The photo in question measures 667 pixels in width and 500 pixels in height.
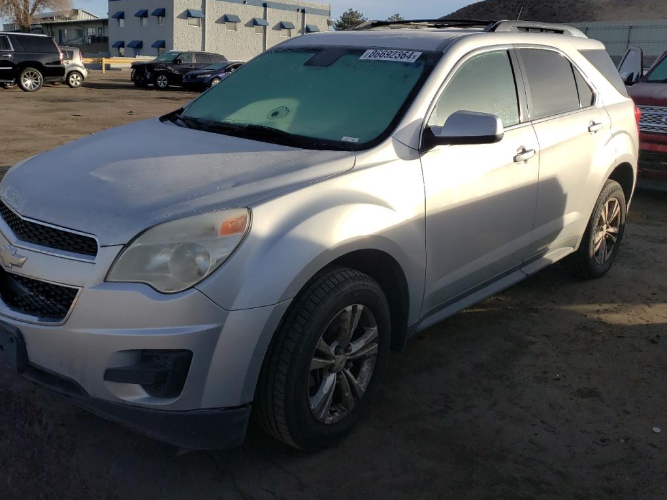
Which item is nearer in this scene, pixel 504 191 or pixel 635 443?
pixel 635 443

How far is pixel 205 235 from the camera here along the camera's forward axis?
2.42 metres

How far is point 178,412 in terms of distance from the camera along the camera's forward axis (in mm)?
2420

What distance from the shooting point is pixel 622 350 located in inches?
159

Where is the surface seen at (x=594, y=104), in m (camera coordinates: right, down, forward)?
(1.87, -1.04, 4.73)

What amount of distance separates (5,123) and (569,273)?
12.0 meters

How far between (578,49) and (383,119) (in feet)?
7.49

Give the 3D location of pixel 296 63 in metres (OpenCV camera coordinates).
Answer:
(-0.22, -1.10, 3.87)

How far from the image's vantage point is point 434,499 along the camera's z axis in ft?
8.72

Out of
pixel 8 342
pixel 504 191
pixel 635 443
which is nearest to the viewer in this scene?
pixel 8 342

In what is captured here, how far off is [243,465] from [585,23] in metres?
40.5

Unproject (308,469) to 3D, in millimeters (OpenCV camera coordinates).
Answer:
(-107, 921, 2812)

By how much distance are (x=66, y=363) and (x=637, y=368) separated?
3.04m

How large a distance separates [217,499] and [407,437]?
3.02ft

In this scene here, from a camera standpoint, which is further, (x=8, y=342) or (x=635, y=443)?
(x=635, y=443)

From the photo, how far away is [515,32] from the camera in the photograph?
13.5 ft

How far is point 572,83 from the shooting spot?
4.53m

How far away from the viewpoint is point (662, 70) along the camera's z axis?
9032 mm

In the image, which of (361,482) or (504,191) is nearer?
(361,482)

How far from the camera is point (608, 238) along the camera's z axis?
523cm

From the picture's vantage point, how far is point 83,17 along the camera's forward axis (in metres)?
76.4

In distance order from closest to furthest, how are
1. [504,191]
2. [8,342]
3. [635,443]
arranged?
[8,342], [635,443], [504,191]

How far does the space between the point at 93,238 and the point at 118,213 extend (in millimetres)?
129
